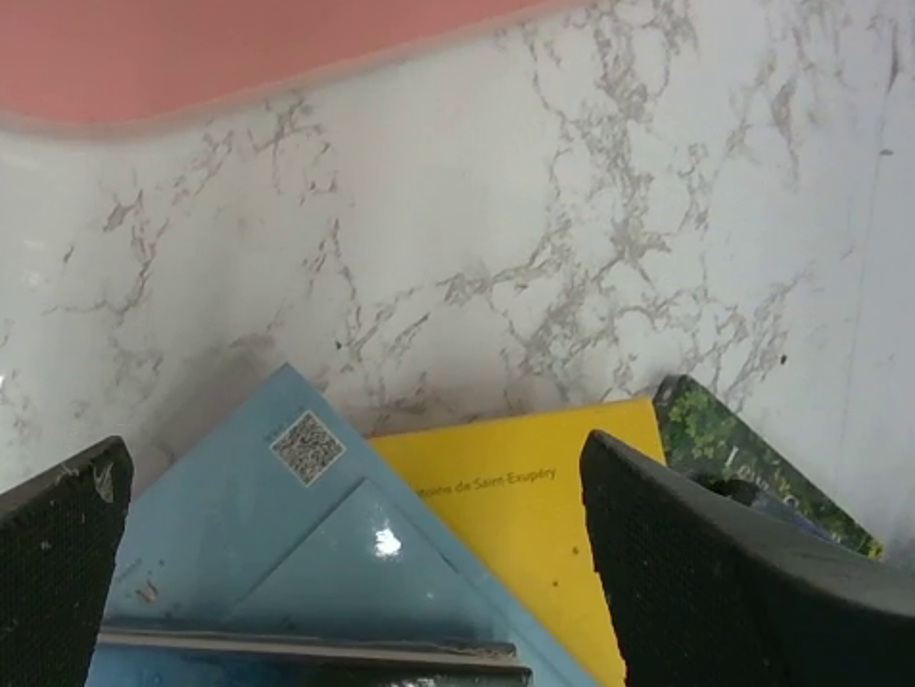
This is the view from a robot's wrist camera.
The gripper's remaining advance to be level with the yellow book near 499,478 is 0.058 metres.
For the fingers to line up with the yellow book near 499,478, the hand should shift 0.052 metres to the right.
